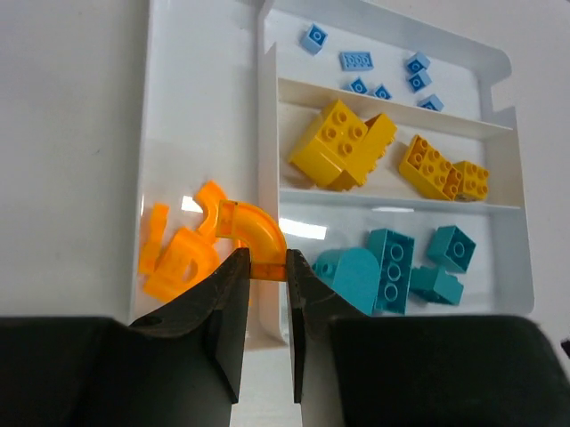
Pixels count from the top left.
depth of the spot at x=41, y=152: 0.208 m
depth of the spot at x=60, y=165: 0.211 m
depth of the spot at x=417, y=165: 0.304 m
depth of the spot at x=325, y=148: 0.241 m
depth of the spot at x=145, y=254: 0.212 m
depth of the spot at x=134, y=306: 0.204 m
